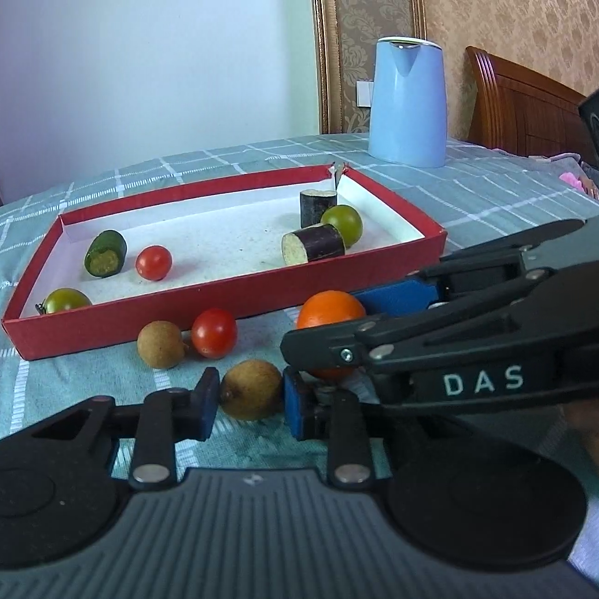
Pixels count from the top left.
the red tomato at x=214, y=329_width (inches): 1
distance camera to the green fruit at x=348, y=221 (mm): 265
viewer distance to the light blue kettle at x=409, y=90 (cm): 46
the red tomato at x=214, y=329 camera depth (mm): 179
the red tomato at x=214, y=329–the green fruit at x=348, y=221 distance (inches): 6
